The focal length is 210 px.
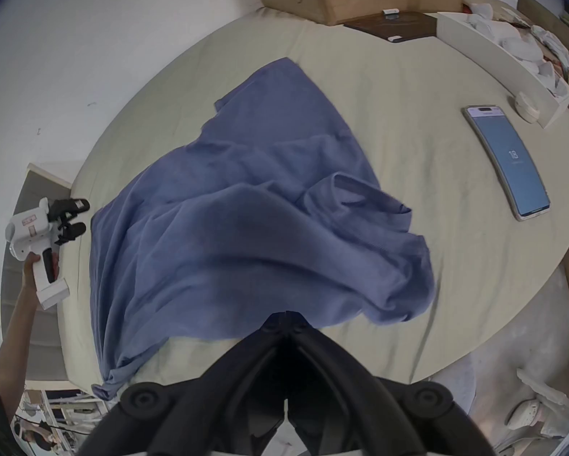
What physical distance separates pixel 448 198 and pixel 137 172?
1.752ft

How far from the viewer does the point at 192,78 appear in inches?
16.75

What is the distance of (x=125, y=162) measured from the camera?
41.8cm

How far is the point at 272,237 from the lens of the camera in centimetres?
19.7

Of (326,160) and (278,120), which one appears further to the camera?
(278,120)

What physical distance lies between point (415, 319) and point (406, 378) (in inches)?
2.27

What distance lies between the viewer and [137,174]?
363 millimetres

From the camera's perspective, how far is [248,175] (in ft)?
0.776

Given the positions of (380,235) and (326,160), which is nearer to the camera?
(380,235)

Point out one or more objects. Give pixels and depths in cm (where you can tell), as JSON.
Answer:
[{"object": "phone", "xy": [507, 160]}, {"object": "blue shirt", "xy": [255, 215]}, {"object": "pale green bed", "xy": [405, 132], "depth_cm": 19.0}]

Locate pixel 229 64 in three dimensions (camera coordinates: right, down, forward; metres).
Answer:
(-0.130, -0.388, 0.374)

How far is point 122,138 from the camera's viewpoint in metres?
0.502

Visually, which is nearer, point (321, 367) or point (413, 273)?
point (321, 367)

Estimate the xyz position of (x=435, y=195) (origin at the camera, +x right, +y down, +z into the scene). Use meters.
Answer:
(0.148, -0.032, 0.164)

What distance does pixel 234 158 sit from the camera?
25.1 centimetres

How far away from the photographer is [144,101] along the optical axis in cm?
54.0

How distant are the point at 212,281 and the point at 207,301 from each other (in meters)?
0.023

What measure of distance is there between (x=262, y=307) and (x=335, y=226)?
0.101 m
